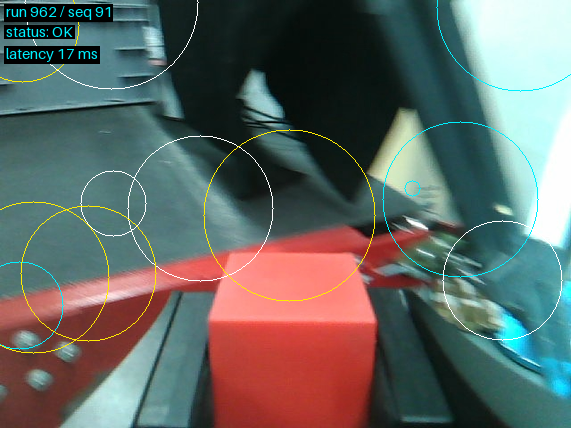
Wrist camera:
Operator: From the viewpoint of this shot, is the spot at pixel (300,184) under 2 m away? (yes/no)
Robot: Yes.
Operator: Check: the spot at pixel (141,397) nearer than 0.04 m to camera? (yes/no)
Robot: No.
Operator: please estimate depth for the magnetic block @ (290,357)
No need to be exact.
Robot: About 0.09 m.
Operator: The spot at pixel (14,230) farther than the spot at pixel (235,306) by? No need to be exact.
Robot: About 0.53 m.
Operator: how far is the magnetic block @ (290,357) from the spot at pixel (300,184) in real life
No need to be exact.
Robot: About 0.72 m.
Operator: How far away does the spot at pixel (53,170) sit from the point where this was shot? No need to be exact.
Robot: About 0.75 m.
